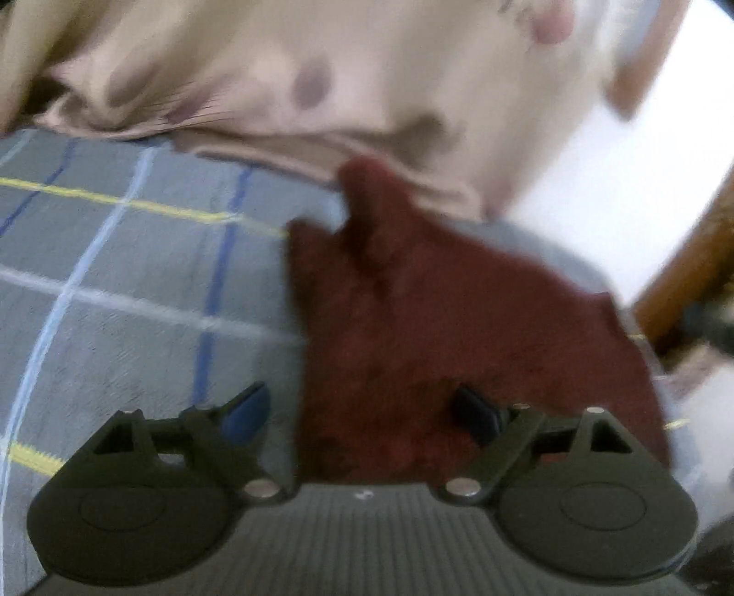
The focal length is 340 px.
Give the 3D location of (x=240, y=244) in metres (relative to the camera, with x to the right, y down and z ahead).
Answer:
(-0.093, -0.045, 0.252)

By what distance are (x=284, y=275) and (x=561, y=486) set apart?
0.749 ft

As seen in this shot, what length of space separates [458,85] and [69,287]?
0.447 meters

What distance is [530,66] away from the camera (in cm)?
39.2

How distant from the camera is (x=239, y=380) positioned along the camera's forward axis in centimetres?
18.1

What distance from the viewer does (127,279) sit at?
18.8cm

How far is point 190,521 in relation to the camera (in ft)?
0.150

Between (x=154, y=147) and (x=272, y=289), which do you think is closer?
(x=272, y=289)

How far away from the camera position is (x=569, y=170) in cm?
53.2

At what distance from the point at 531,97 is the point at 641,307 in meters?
0.790

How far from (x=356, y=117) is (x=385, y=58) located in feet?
0.299

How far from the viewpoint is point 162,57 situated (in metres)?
0.228

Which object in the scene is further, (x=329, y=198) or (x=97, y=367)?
(x=329, y=198)

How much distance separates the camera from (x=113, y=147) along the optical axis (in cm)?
24.7

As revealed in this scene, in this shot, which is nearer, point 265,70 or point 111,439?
point 111,439

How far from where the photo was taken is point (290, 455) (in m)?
0.159

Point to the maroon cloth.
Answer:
(413,311)

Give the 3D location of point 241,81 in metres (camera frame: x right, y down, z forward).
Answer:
(-0.146, -0.267, 0.339)
